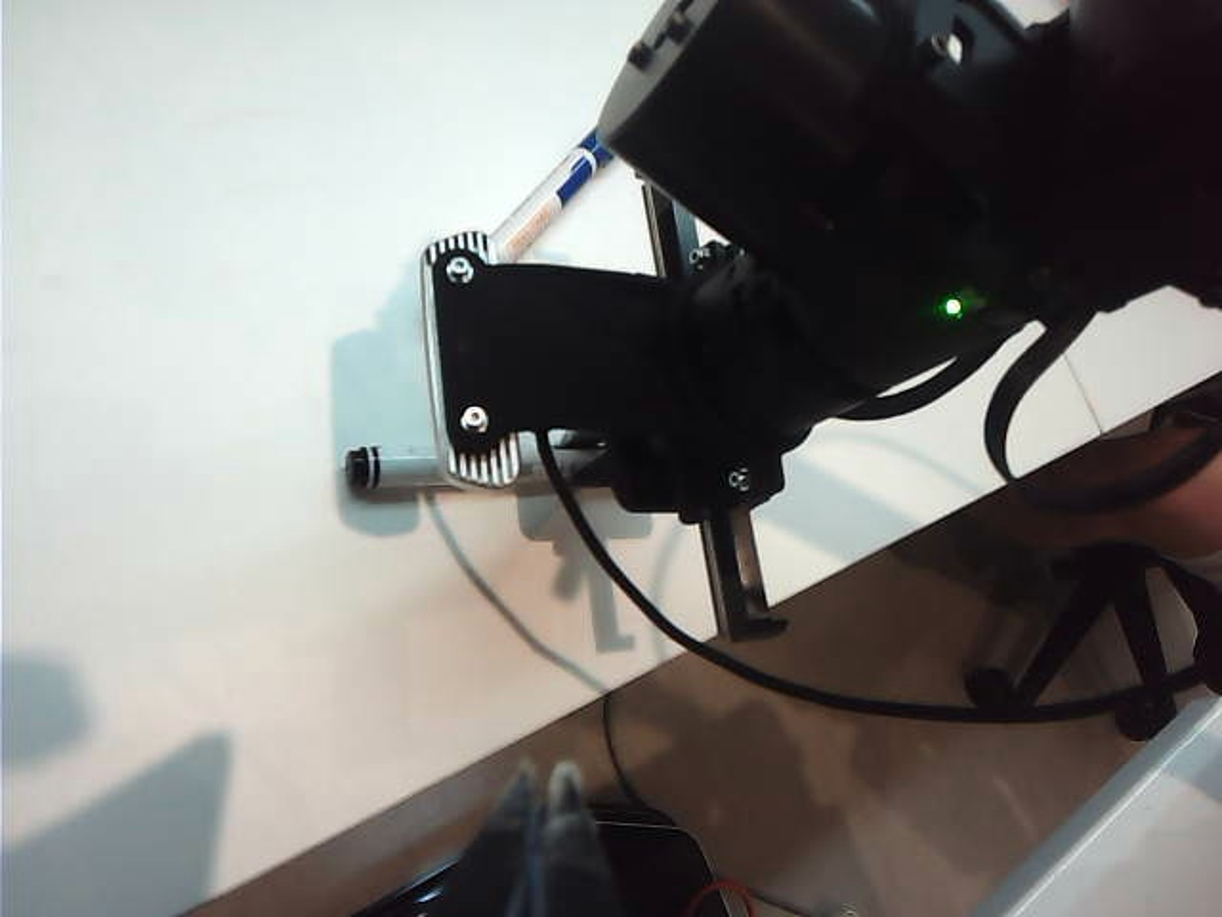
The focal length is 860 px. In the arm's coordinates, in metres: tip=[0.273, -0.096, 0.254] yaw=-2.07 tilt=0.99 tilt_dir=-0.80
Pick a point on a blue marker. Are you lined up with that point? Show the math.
Blue marker: pixel (537, 211)
Where the gripper would land if lowered vertically: (303, 829)
Error right in the image ~ 0.057 m
Error up in the image ~ 0.263 m
Image right, in the arm's axes = (cos(yaw), sin(yaw)) = (cos(-2.07), sin(-2.07)) = (-0.479, -0.878)
Image up, in the arm's axes = (-sin(yaw), cos(yaw)) = (0.878, -0.479)
Move = error right * image right + error up * image up = 0.057 * (-0.479, -0.878) + 0.263 * (0.878, -0.479) = (0.204, -0.176) m
Goal = tip + move = (0.273, -0.096) + (0.204, -0.176) = (0.477, -0.272) m
Distance to move = sqrt(0.204**2 + (-0.176)**2) = 0.269 m
Lined up (within 0.02 m)? 0.269 >= 0.02, so no
